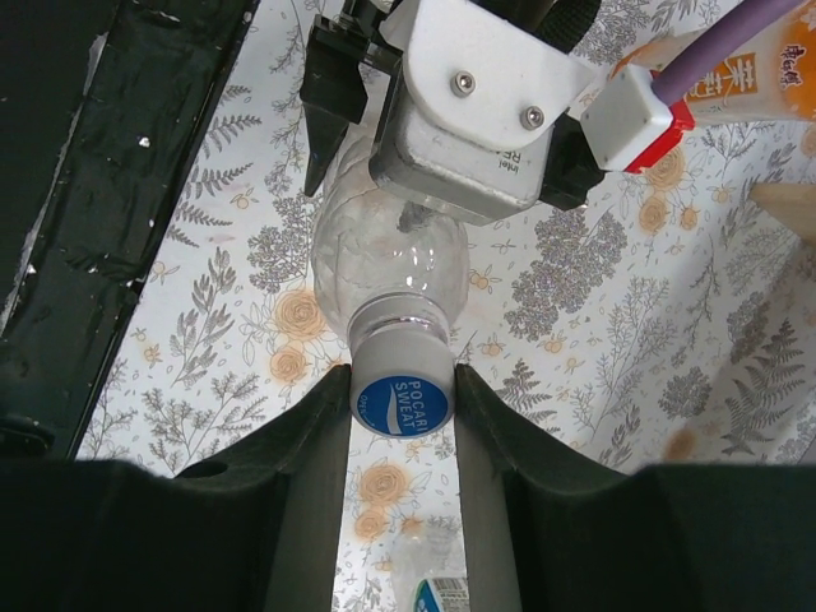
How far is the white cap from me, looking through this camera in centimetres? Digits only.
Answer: 13
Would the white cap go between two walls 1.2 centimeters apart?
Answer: no
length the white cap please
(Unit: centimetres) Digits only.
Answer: 4
